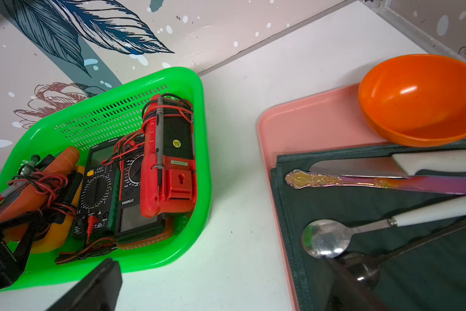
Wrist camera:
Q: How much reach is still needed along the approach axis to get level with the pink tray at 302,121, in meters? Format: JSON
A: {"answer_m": 0.242}
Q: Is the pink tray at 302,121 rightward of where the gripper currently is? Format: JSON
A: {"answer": true}
